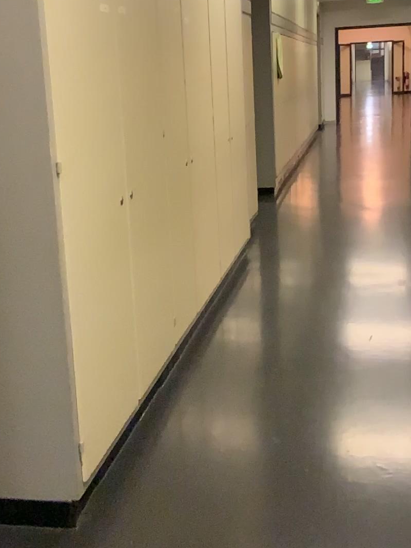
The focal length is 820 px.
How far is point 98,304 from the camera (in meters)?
2.77

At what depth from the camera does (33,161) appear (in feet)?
7.76

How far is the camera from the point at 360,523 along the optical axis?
2.57 metres

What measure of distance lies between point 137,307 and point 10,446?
32.2 inches

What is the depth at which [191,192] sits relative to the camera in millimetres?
4258

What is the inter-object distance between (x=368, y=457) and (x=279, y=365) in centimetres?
97

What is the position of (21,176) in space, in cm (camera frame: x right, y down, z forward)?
(-54, -28, 238)

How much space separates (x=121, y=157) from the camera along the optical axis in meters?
3.00

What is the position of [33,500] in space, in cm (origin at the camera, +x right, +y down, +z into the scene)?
(-54, 71, 264)

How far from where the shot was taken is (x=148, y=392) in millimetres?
3596

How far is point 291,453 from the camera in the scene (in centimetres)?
305

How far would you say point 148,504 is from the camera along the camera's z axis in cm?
277

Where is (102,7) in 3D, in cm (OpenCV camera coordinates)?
(-35, -91, 275)

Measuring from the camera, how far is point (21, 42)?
2.29 meters
